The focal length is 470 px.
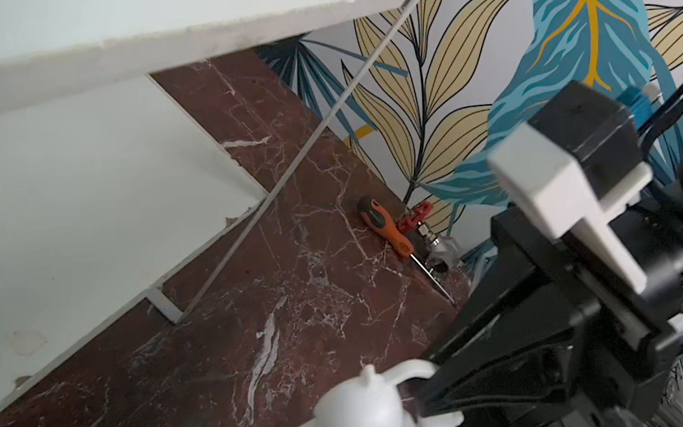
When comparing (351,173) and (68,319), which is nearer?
(68,319)

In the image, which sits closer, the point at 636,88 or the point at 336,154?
the point at 636,88

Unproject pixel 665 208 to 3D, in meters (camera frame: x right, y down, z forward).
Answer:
(0.168, -0.002, 0.223)

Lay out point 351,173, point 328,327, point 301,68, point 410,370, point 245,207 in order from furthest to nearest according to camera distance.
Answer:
point 301,68 > point 351,173 > point 328,327 > point 245,207 > point 410,370

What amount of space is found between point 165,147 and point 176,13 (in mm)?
229

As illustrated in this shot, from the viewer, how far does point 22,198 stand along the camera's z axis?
0.254 metres

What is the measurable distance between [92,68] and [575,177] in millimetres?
139

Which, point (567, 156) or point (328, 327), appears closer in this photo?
point (567, 156)

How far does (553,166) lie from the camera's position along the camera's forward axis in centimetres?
15.1

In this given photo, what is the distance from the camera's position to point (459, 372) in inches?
8.26

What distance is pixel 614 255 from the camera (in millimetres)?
178

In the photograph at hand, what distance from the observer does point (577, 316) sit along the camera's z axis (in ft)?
0.630

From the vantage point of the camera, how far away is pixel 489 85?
0.668m

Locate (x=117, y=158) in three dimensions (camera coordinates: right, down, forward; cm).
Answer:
(-12.9, -3.2, 29.7)

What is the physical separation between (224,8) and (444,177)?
2.224ft

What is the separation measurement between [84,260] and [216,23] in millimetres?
180

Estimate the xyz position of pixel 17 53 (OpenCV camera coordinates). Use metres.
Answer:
(-0.048, -0.023, 0.077)

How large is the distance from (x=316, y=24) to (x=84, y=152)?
18.3 centimetres

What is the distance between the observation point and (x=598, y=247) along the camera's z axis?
177 millimetres

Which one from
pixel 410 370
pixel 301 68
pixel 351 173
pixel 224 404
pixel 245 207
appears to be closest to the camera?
pixel 410 370

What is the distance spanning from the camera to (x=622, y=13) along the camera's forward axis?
55.2 centimetres

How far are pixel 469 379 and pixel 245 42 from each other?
0.161 m

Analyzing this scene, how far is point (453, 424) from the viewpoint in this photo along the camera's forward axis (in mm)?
234
